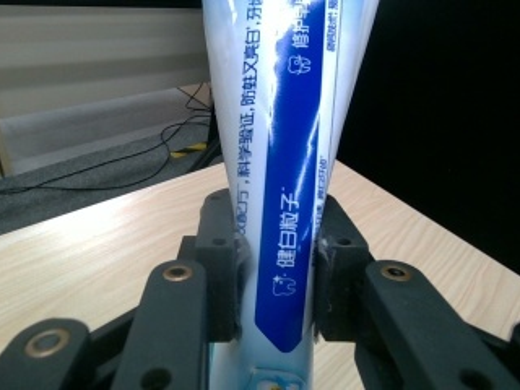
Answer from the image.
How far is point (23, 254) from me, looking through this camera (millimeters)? Point (23, 254) sits about 311 millimeters away.
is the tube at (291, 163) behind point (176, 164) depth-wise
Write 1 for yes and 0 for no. 0
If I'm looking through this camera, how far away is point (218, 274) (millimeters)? Somewhere near 76 millimeters.
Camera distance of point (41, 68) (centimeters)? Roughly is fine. It's roughly 126 centimeters from the lens.
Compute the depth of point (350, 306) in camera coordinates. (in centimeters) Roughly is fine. It's about 8 centimeters away.
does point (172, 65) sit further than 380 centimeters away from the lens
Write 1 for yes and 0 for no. 0
